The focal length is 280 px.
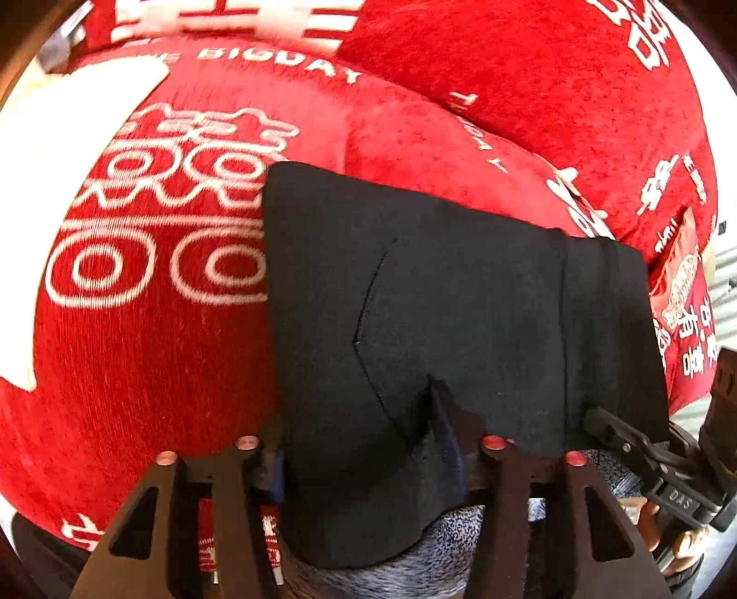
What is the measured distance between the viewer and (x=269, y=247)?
0.378 ft

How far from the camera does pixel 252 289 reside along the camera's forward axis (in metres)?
0.146

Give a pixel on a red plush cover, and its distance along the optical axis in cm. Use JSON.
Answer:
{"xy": [152, 351], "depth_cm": 11.0}

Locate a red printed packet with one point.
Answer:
[681, 295]

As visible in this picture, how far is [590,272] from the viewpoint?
0.523ft

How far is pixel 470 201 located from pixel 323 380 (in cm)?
22.6

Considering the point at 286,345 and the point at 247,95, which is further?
the point at 247,95

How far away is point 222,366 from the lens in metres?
0.128

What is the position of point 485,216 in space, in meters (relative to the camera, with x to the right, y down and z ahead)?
(0.072, -0.062, 0.161)

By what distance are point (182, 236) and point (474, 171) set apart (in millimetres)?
292

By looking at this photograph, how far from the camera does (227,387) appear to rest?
0.127 metres

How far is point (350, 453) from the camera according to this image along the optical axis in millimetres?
99

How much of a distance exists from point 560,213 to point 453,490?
0.457 m

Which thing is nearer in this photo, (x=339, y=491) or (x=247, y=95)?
(x=339, y=491)

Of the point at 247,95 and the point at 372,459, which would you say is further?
the point at 247,95

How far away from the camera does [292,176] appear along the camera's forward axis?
129 millimetres

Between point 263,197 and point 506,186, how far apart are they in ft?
0.979

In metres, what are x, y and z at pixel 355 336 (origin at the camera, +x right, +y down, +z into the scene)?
(-0.006, 0.009, 0.115)

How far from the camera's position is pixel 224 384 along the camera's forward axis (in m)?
0.126
